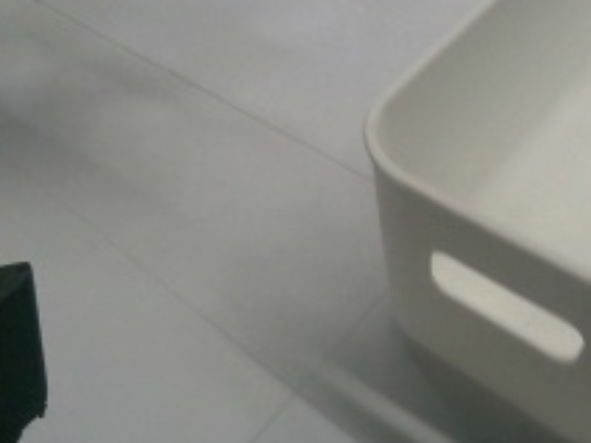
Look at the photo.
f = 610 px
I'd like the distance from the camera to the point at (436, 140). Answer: 19.3 cm
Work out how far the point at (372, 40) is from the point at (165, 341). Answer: 19.1 cm
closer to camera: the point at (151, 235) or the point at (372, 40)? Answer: the point at (151, 235)
